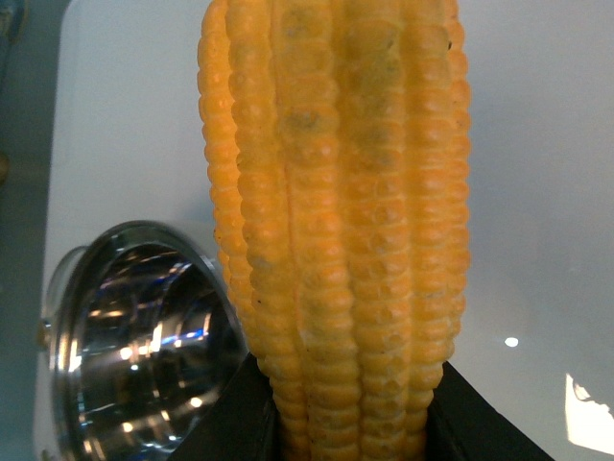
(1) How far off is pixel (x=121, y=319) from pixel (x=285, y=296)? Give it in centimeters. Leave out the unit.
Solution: 33.6
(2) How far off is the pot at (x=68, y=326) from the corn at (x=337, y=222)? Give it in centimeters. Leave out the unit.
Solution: 34.8
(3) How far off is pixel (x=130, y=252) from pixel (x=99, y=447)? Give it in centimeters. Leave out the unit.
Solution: 16.6
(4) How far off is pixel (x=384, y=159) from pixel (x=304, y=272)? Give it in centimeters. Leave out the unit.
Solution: 2.2
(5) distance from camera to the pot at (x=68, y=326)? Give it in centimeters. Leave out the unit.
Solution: 32.7
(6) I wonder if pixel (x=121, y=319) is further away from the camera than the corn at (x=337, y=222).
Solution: Yep
